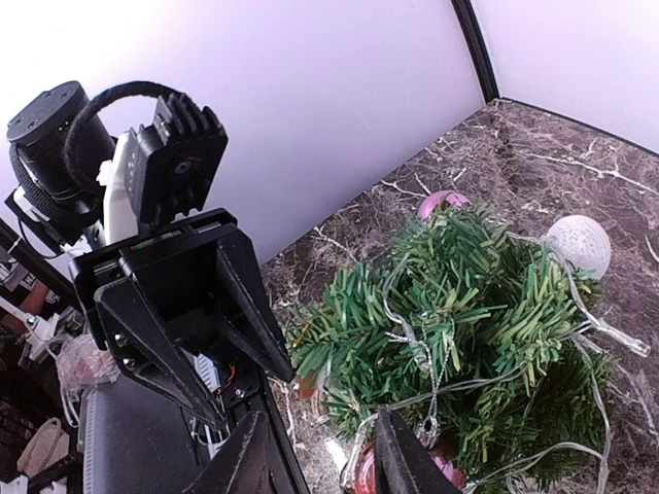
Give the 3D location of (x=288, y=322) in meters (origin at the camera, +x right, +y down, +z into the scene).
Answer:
(-0.049, 0.118, 0.549)

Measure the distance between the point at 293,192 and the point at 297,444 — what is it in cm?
45.5

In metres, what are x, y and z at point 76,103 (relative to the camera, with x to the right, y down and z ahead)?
(-0.138, -0.082, 0.155)

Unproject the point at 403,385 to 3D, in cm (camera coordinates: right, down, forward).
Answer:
(3.4, 5.6, 13.4)

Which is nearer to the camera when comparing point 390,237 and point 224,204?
point 390,237

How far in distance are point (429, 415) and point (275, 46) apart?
588mm

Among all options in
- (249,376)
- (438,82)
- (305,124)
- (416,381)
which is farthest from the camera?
(438,82)

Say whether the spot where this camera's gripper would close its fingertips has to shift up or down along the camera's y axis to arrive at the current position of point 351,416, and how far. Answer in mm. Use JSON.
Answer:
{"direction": "down", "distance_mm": 18}

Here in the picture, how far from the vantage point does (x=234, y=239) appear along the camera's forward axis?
186 mm

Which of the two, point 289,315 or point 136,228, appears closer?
point 136,228

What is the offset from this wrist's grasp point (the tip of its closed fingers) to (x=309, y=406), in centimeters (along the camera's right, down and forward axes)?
(-1.4, 15.5, 33.7)

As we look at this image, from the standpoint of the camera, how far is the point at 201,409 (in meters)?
0.133

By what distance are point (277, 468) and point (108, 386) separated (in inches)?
20.94

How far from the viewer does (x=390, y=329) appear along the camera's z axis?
152 mm

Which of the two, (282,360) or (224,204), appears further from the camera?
(224,204)

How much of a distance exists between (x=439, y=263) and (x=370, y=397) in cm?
6.4

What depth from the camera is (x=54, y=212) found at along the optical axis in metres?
0.196

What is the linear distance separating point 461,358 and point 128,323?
0.136 m

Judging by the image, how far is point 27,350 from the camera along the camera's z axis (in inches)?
37.83

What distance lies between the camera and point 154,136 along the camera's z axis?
116 mm

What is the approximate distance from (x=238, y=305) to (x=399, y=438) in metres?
0.131

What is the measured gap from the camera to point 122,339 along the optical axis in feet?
0.520

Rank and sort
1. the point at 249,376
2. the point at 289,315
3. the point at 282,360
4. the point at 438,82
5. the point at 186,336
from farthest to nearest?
1. the point at 438,82
2. the point at 289,315
3. the point at 249,376
4. the point at 186,336
5. the point at 282,360

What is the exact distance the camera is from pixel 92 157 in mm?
175

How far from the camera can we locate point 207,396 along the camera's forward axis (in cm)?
13.3

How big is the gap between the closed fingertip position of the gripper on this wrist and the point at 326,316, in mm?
73

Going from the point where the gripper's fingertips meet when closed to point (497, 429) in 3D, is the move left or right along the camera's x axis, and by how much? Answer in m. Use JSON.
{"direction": "right", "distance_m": 0.072}
